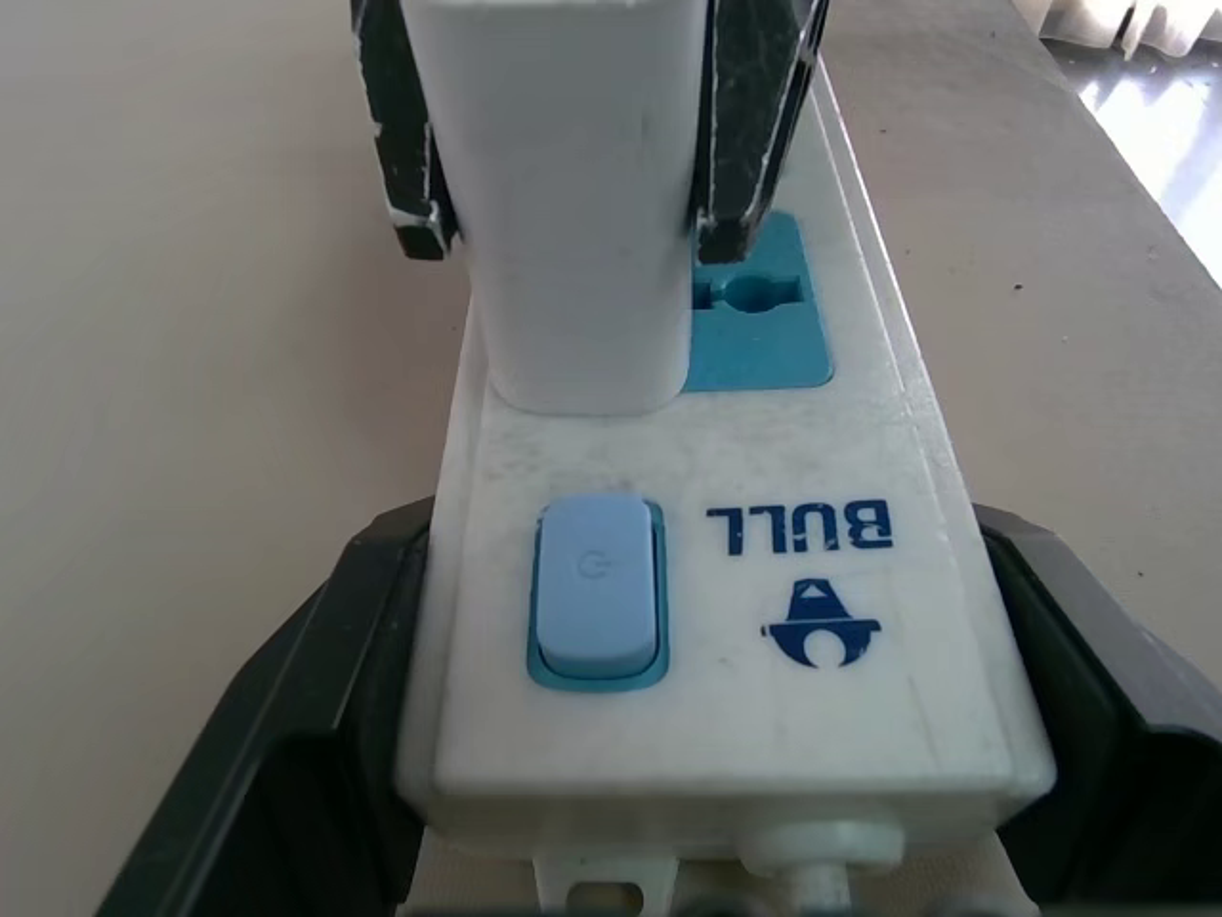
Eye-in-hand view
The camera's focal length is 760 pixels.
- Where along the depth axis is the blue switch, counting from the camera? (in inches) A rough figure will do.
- It's 3 in away.
